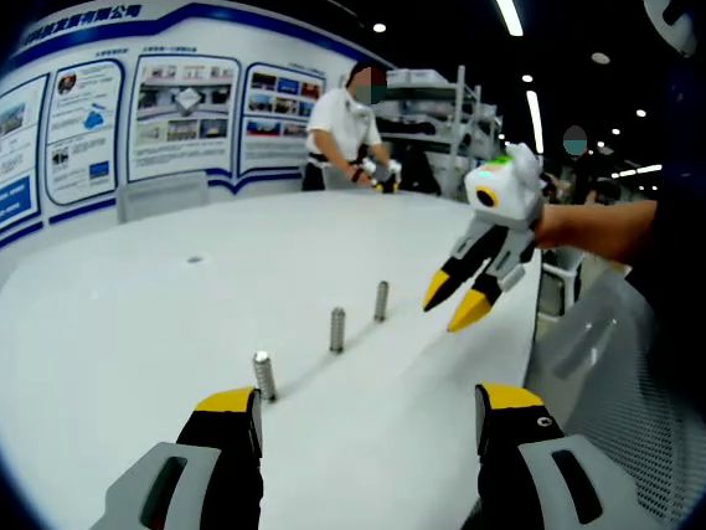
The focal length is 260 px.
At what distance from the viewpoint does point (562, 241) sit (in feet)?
0.807

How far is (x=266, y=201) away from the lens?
1.074 metres

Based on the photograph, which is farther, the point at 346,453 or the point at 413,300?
the point at 413,300

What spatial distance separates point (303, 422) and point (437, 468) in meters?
0.128

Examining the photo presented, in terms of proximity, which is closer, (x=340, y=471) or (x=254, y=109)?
(x=340, y=471)

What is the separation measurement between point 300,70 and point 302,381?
287.3 centimetres

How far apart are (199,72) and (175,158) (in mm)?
754

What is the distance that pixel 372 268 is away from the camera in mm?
534

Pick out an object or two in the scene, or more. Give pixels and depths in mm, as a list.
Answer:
- person (345,135): 1455 mm

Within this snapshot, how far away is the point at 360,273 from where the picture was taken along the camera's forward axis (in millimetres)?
510

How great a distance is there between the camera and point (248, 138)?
2088mm

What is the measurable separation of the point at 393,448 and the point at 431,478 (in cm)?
4.5

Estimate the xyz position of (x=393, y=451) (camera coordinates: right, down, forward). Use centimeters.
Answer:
(3.4, 16.2, 18.5)

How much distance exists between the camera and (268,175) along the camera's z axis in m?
2.421

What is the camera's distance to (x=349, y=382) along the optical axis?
26.1 centimetres

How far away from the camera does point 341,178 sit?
1608 mm

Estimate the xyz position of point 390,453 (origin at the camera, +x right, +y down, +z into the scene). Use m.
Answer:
(0.031, 0.163, 0.183)

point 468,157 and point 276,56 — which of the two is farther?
point 468,157
